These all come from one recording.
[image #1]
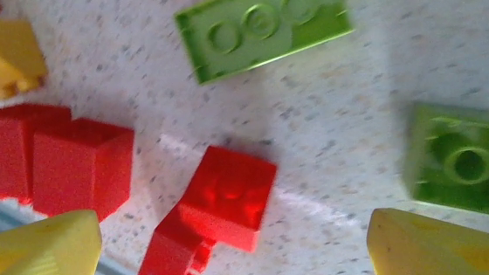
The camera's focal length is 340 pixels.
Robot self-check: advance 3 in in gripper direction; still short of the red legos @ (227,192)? No.
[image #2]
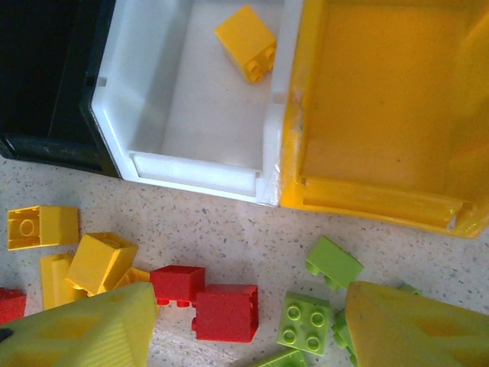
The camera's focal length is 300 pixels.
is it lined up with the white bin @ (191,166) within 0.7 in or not No.
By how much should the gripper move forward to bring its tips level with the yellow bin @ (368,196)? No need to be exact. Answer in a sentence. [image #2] Along the gripper's pointing direction, the yellow bin @ (368,196) lies ahead of the fingertips by 4 in.
